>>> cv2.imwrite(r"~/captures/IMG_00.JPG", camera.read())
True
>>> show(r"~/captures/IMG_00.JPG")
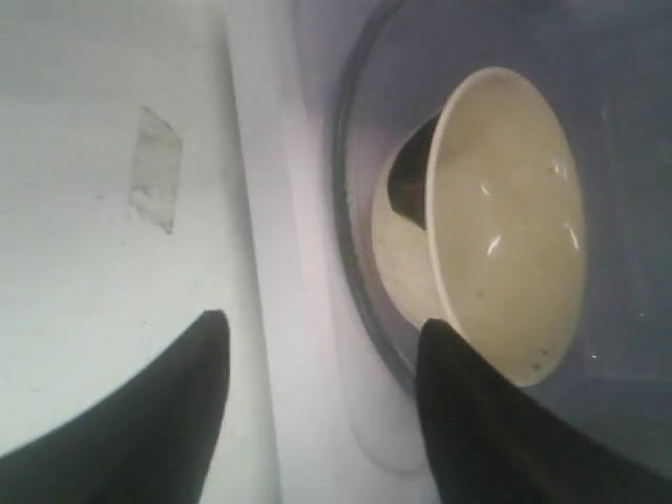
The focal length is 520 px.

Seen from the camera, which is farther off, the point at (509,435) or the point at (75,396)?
Probably the point at (75,396).
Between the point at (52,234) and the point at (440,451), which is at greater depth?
The point at (52,234) is further.
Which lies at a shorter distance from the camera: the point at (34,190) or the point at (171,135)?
I'd say the point at (34,190).
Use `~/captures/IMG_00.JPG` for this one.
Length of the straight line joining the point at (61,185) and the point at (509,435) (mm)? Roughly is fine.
Roughly 179 millimeters in a straight line.
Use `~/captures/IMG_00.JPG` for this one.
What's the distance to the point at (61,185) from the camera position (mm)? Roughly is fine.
It's roughly 194 millimeters from the lens.
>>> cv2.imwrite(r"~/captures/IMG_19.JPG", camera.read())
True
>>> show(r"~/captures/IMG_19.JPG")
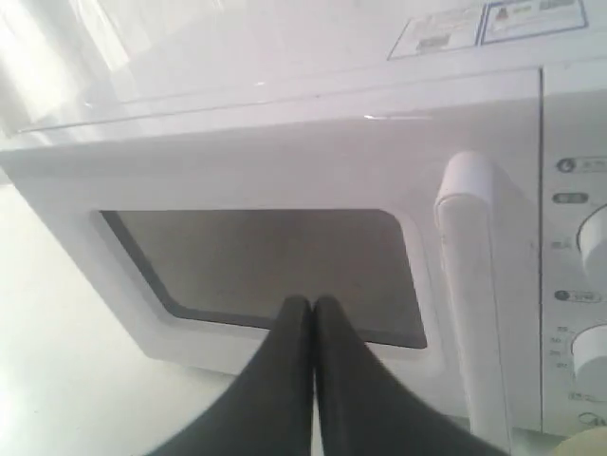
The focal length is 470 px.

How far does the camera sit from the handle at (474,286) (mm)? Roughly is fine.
Around 202 millimeters.
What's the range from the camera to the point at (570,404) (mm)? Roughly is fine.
It's roughly 260 millimeters from the lens.
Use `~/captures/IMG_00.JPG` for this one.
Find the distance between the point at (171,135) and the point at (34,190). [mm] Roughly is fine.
Close to 60 millimeters.
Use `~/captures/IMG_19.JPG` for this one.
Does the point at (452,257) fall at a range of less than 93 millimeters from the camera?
No.
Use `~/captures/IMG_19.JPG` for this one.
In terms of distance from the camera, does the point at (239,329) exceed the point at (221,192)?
Yes.
